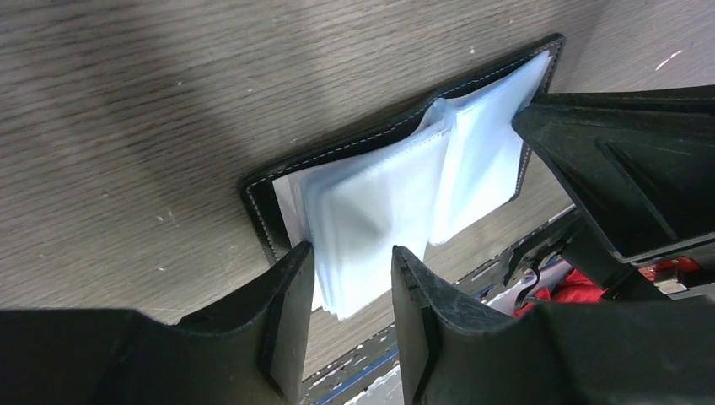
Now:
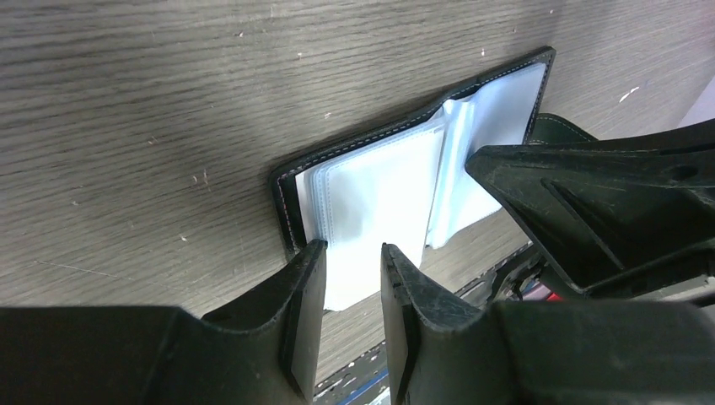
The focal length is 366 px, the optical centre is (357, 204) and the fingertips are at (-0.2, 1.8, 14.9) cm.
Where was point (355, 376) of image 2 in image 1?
[365, 355]
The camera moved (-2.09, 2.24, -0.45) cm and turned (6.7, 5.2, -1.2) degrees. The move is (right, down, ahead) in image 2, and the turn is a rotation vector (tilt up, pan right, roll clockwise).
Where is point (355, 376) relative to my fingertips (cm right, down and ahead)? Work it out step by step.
Match in image 1: (365, 355)
Lens distortion: small
Without the rotation = (365, 355) rotated by (-6.7, -5.2, 1.2) degrees = (327, 408)
Shift in y = 408 - 376 = 32 px
Pixels from centre = 408 - 204 = 204 px
Depth = (focal length · move down - pixels from centre · move ahead) / shift = (366 · 2.24 - 204 · (-0.45)) / 32 = (819.84 - (-91.8)) / 32 = 911.64 / 32 = 28.5 cm
Right of the camera = (x - centre x) · depth / focal length = (355 - 357) · 28.5 / 366 = -0.2 cm
Down from the camera = (y - centre y) · depth / focal length = (376 - 204) · 28.5 / 366 = 13.4 cm
Offset = (right, down, depth) - fingertips = (-0.2, 13.4, 28.5) - (-0.2, 1.8, 14.9) = (0.0, 11.6, 13.6) cm
Between the fingers? no
